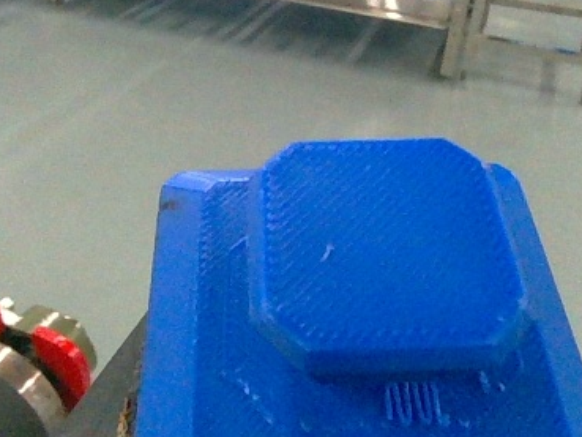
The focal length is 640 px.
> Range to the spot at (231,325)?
Around 6.8 centimetres.
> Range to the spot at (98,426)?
Around 6.8 centimetres.
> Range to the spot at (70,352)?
Around 40.6 centimetres.
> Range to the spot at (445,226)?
Around 6.8 centimetres.
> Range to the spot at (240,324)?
Around 6.8 centimetres.
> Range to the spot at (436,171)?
Around 7.3 centimetres.
